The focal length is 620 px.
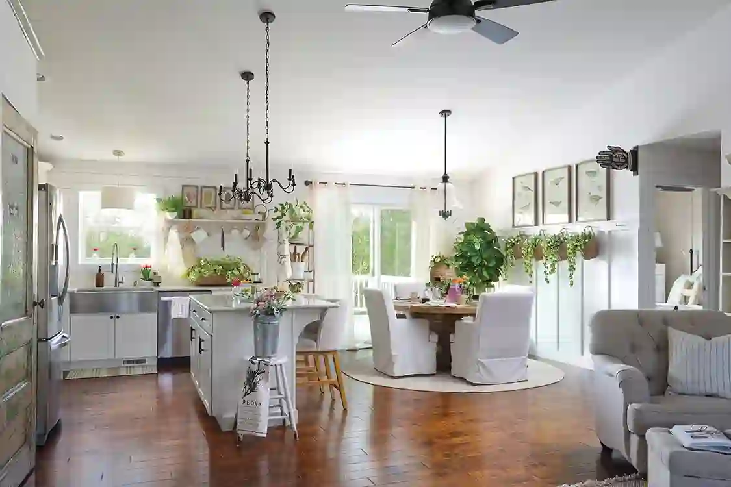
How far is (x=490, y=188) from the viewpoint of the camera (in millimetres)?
8594

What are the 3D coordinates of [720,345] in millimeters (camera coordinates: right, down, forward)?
(2042, 585, 3562)

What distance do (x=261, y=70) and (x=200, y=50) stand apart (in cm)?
58

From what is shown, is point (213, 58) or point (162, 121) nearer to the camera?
point (213, 58)

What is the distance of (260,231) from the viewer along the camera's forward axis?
7.81 m

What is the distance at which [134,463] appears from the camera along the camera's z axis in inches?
145

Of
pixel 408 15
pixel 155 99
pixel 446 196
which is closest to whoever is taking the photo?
pixel 408 15

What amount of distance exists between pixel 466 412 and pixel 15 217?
136 inches

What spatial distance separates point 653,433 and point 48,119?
19.2 ft

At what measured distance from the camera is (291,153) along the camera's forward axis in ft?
24.8

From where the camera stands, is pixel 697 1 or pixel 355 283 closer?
pixel 697 1

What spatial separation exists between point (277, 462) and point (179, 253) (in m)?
4.35

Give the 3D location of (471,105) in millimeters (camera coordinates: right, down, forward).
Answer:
(1091, -1422, 6375)

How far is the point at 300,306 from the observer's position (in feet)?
14.5

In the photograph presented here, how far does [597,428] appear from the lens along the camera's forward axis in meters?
3.88

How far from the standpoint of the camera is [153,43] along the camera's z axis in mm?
4848

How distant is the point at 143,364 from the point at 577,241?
4891mm

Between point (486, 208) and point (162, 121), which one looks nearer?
point (162, 121)

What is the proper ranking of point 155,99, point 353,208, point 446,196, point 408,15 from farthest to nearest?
point 353,208
point 446,196
point 155,99
point 408,15

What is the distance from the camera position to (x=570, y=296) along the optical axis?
22.9 ft

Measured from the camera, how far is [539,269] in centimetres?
757

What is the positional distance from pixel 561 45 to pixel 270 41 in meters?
2.42

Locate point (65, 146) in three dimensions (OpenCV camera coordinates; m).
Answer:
(-3.28, -1.06, 6.79)
